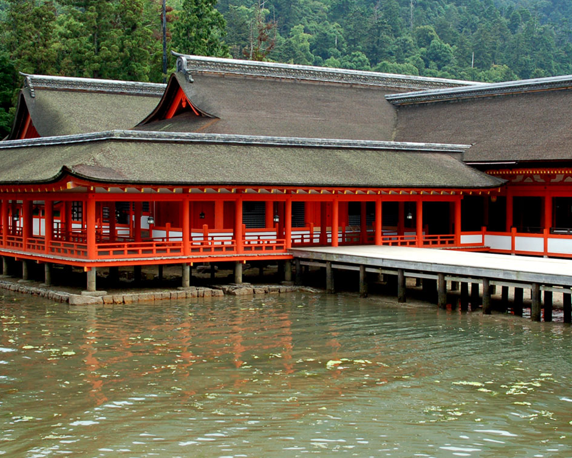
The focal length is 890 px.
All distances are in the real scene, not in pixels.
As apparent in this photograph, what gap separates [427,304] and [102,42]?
41856 mm

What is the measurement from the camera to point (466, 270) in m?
23.9

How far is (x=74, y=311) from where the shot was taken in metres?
24.1

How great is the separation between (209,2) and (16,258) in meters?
36.9

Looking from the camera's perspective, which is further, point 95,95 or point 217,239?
point 95,95

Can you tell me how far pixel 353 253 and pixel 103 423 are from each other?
14536 mm

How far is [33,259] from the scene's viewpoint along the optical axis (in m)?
28.1

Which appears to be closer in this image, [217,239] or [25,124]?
[217,239]

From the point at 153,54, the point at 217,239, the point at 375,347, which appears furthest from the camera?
the point at 153,54

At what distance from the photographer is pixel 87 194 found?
84.4 feet

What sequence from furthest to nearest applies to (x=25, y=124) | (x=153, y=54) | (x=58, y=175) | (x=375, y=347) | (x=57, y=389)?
1. (x=153, y=54)
2. (x=25, y=124)
3. (x=58, y=175)
4. (x=375, y=347)
5. (x=57, y=389)

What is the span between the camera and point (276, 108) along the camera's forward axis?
3832 cm

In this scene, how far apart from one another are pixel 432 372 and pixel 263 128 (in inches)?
810

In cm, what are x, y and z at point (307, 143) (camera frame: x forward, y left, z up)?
(3100, -75, 300)

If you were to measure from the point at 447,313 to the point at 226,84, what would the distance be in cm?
1784

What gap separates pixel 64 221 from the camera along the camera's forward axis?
2989 cm

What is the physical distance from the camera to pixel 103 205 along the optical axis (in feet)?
125

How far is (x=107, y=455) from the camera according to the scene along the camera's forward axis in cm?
1275

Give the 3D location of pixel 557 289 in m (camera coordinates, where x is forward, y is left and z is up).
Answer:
(22.43, -6.86, -1.53)

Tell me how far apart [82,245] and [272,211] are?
22.8 feet

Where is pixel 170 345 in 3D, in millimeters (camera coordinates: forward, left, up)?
(19809, 2557, -2583)

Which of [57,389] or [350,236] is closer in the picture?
[57,389]

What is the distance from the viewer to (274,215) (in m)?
33.3
